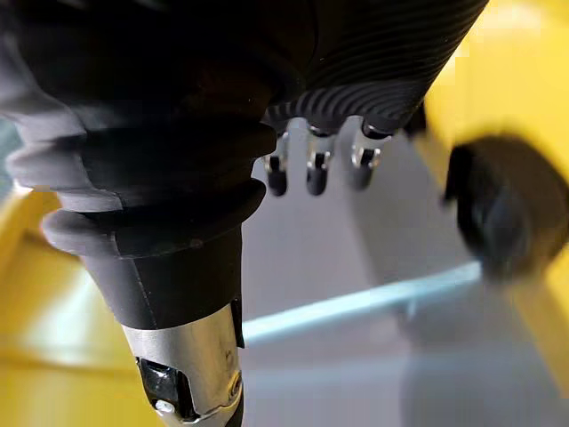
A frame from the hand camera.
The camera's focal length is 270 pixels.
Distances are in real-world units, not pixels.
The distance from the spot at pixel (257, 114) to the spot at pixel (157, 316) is 5.9 cm.
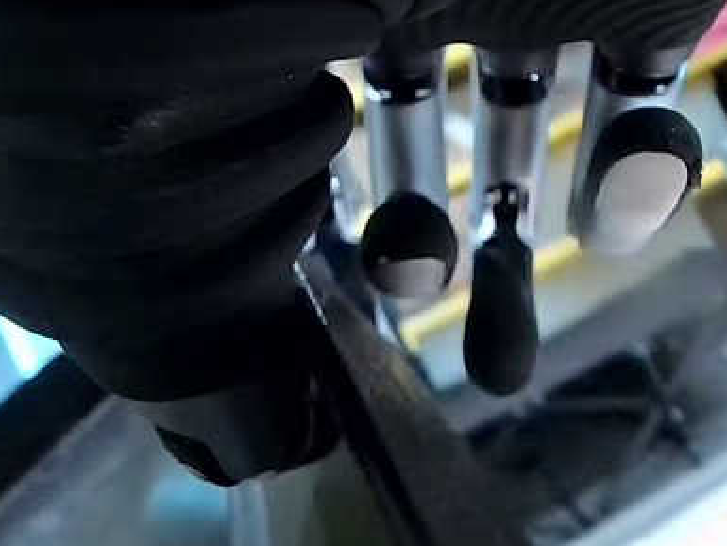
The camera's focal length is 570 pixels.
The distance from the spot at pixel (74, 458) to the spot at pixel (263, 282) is 12.0 cm.
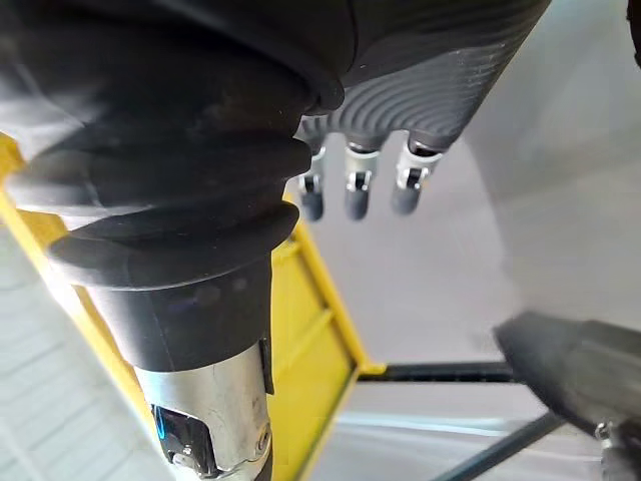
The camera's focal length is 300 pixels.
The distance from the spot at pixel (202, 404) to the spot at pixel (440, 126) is 11.0 cm.
